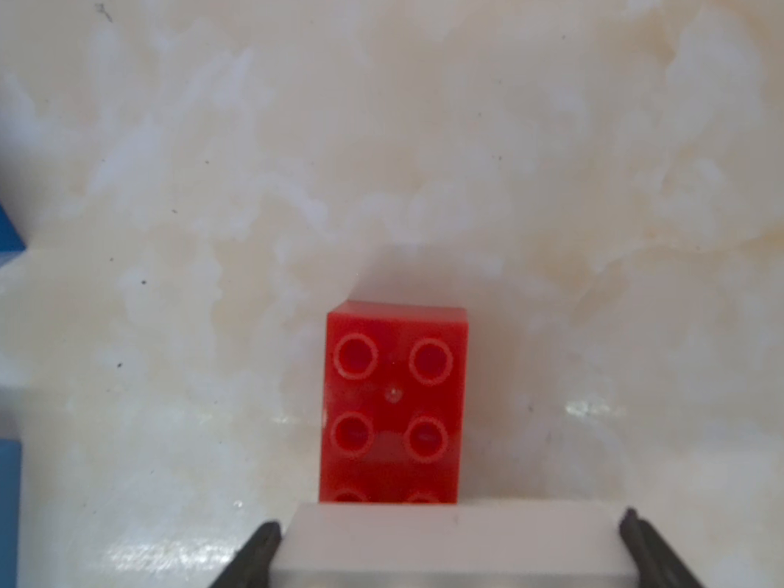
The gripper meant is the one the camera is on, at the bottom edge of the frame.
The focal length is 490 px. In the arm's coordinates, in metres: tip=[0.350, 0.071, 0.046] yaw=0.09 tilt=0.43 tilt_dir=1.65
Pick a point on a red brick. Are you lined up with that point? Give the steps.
Red brick: pixel (392, 402)
Going straight down, the gripper lands at: (455, 561)
Error right in the picture ≈ -0.014 m
Error up in the picture ≈ 0.025 m
Picture right, in the arm's axes = (cos(yaw), sin(yaw)) = (cos(0.09), sin(0.09)) = (0.996, 0.090)
Picture up, in the arm's axes = (-sin(yaw), cos(yaw)) = (-0.090, 0.996)
Move = error right * picture right + error up * picture up = -0.014 * (0.996, 0.090) + 0.025 * (-0.090, 0.996) = (-0.016, 0.024) m
Target = tip + move = (0.350, 0.071) + (-0.016, 0.024) = (0.334, 0.095) m
Distance to move = sqrt((-0.016)^2 + 0.024^2) = 0.029 m
Lined up (within 0.02 m)? 0.029 >= 0.02, so no
